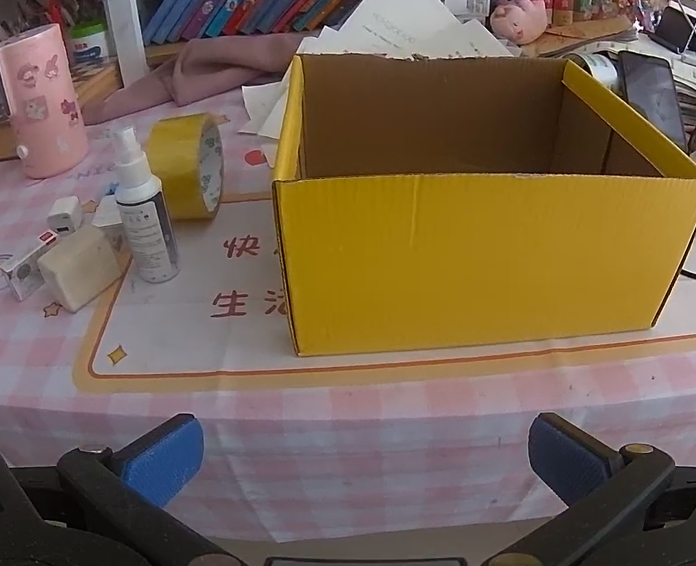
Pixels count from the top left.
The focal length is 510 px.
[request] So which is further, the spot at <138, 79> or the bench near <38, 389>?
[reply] My answer is the spot at <138, 79>.
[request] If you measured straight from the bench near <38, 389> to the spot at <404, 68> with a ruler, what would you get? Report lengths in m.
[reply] My estimate is 0.364 m.
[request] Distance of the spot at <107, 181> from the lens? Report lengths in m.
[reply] Close to 0.483 m.
